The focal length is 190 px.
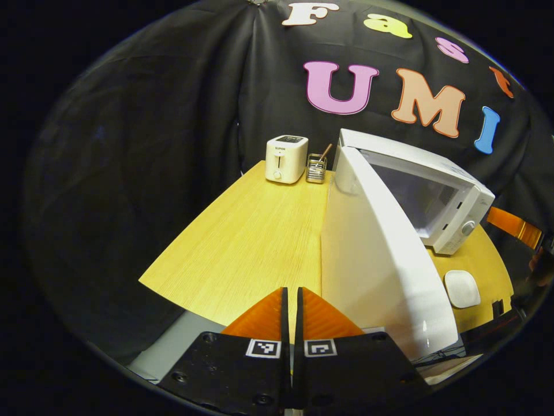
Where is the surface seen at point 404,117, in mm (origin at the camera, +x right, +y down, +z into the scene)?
(513, -433, 538)

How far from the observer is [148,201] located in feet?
1.529

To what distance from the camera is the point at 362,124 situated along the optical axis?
0.657 m

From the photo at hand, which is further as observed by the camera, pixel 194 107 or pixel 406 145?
pixel 194 107

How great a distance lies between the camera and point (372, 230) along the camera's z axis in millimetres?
126

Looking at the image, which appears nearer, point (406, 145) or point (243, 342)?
point (243, 342)

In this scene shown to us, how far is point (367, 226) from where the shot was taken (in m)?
0.140

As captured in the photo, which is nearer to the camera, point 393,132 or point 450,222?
point 450,222

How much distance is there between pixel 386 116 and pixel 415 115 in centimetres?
13.4

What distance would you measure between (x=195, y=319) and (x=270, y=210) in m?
0.853

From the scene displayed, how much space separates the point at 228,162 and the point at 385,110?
799 mm

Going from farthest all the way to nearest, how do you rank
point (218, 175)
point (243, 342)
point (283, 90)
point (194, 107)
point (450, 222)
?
1. point (218, 175)
2. point (283, 90)
3. point (194, 107)
4. point (450, 222)
5. point (243, 342)

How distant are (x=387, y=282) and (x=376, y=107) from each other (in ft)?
2.606

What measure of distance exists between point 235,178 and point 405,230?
37.58 inches

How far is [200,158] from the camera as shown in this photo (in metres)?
0.710

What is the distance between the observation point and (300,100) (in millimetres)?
710

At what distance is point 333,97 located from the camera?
2.105ft

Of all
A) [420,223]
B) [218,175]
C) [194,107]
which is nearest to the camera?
[420,223]

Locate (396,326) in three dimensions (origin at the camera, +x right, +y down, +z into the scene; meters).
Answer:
(0.061, 0.072, 0.062)

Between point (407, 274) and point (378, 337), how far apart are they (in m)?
0.042

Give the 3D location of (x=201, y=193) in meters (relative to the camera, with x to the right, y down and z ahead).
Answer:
(-0.332, -0.074, 0.761)

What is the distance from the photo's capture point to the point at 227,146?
33.41 inches

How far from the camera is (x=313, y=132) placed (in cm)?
78.8
